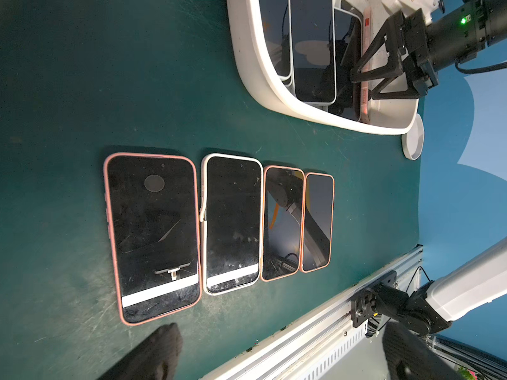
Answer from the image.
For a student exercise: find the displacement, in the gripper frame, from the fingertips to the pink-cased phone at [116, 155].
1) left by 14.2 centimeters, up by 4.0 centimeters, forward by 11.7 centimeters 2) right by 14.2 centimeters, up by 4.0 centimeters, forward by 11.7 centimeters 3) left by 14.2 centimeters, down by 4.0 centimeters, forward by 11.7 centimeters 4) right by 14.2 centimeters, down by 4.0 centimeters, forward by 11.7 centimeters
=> 1
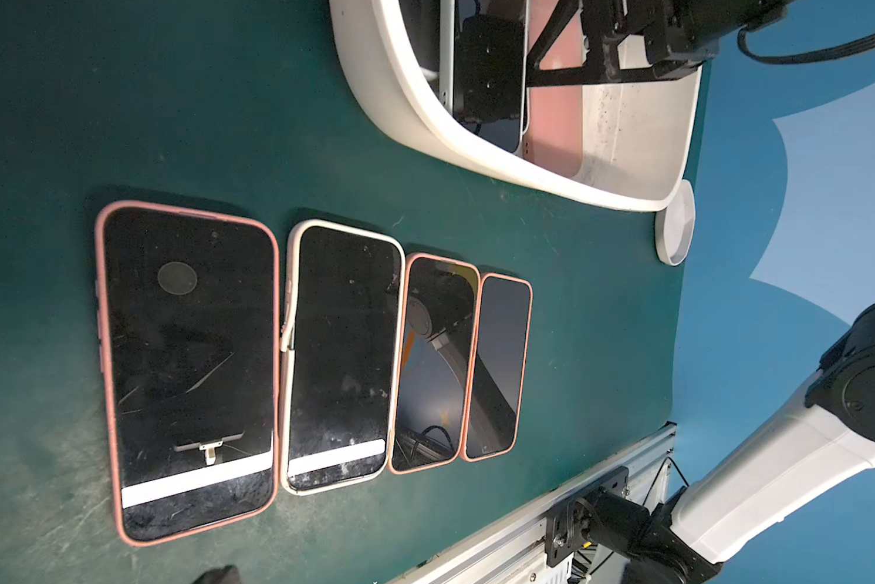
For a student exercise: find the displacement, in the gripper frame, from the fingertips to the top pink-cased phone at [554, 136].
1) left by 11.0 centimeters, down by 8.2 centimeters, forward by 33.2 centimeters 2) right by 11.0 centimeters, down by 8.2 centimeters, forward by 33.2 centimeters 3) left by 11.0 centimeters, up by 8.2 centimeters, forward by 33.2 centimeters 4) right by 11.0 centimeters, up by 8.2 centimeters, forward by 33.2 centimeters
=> 4
